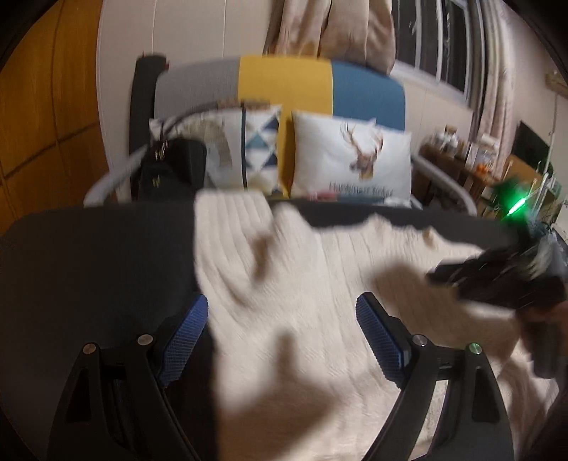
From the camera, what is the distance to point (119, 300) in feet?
0.649

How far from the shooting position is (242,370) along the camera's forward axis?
6.08 inches

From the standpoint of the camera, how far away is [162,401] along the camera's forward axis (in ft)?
0.136

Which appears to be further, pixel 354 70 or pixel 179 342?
pixel 354 70

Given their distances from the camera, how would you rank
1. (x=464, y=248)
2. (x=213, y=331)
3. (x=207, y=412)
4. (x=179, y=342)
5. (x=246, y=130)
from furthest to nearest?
(x=246, y=130) > (x=464, y=248) > (x=213, y=331) > (x=207, y=412) > (x=179, y=342)

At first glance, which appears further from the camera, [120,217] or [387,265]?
[120,217]

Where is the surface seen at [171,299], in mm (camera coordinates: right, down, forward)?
(-120, 69, 212)

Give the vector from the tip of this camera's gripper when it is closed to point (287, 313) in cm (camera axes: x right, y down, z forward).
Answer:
(0.6, 3.6, 6.3)

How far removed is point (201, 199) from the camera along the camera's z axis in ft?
1.150

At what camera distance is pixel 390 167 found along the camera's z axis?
749 millimetres

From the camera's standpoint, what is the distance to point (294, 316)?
7.56 inches

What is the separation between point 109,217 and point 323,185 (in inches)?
26.31

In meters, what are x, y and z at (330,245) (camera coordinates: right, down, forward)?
(0.063, 0.011, 0.268)

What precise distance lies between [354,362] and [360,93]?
0.968 metres

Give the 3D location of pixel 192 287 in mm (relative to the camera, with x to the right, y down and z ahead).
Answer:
(-99, 57, 229)

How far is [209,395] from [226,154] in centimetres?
69.8

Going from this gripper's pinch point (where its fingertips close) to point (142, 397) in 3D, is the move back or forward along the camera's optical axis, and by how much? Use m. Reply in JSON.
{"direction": "back", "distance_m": 0.090}

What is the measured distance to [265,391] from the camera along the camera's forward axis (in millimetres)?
140

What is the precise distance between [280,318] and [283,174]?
712mm

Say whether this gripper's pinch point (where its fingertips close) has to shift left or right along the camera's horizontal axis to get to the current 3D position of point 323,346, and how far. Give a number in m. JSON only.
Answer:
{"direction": "right", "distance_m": 0.038}

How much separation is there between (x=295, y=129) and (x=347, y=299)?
28.18 inches

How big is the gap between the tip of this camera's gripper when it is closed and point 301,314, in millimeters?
77

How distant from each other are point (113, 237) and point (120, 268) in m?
0.085

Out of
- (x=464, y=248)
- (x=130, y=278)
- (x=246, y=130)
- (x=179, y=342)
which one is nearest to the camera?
(x=179, y=342)

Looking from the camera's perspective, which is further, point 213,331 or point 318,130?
point 318,130

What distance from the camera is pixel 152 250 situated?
0.267m

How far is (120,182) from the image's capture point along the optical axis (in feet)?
1.816
